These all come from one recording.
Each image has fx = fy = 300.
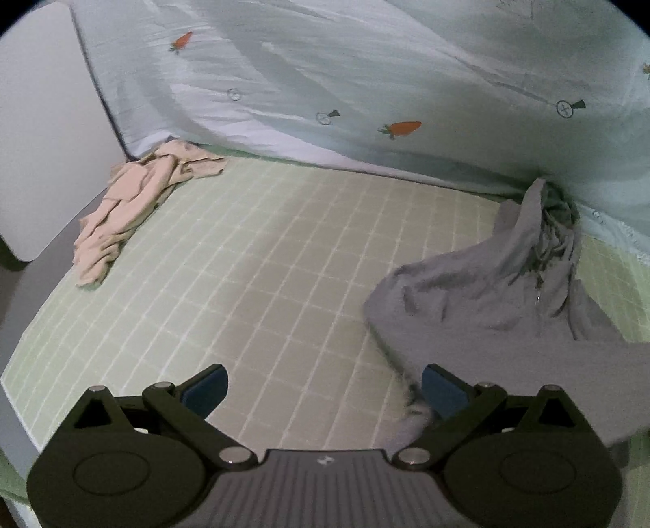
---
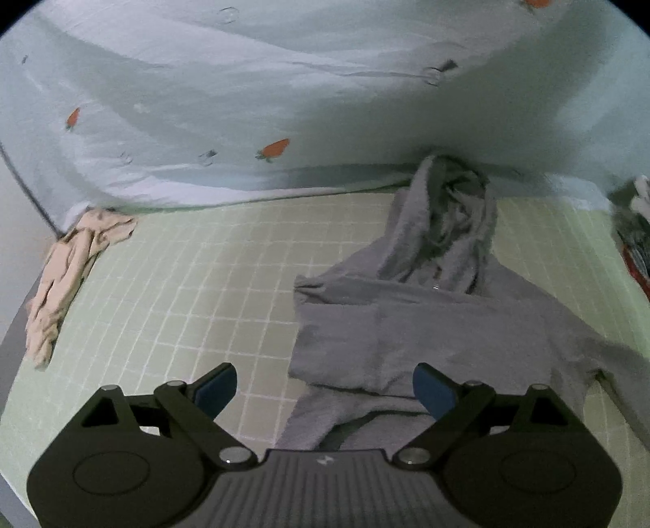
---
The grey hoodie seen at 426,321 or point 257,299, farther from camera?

For the grey hoodie seen at 426,321 versus point 257,299, the deeper object is point 257,299.

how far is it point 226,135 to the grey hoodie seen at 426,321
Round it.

The estimated distance from the grey hoodie seen at 426,321 to point 226,135 is 40 centimetres.

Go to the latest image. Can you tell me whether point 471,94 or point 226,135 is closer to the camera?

Of point 471,94 and point 226,135, the camera is closer to point 471,94.

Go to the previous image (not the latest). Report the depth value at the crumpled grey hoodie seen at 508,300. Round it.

The distance from the camera to the crumpled grey hoodie seen at 508,300 is 30 centimetres.

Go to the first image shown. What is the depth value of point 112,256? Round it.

From the lens, point 112,256 is about 39 centimetres away.

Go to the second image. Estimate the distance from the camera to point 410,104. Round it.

Point 410,104 is at a depth of 35 centimetres.

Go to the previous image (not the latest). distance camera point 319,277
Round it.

The range from the camera to point 319,277 is 36 centimetres.

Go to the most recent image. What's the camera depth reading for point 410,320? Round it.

The camera is separated from point 410,320 by 31 centimetres.

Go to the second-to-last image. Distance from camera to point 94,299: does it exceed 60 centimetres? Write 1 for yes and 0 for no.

0

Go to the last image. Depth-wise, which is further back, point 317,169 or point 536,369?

Looking at point 317,169 and point 536,369, the one further back is point 317,169.

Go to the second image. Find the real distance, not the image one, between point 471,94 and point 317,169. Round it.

Taking depth into account, point 471,94 and point 317,169 are 27 centimetres apart.

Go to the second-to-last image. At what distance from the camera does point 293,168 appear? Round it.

The camera depth at point 293,168 is 53 centimetres.

